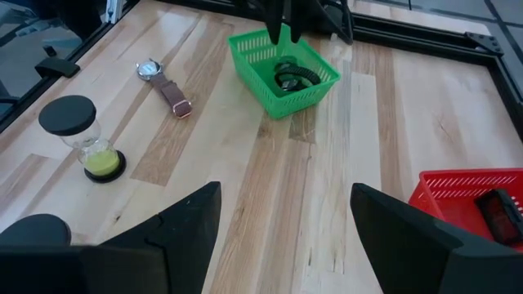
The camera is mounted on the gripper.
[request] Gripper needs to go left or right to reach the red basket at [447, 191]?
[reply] Right.
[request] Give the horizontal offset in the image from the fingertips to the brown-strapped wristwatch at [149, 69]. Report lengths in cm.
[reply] 19.0 cm left.
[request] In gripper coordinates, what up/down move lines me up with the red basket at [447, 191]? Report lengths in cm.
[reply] 10.8 cm down.
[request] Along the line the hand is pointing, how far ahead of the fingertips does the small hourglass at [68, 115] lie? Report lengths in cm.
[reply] About 14.4 cm.
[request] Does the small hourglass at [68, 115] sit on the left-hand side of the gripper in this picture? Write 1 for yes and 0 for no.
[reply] 1
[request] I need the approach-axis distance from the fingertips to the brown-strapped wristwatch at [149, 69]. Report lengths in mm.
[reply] About 346 mm.
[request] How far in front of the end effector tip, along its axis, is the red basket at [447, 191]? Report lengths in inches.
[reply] About 7.4 in.
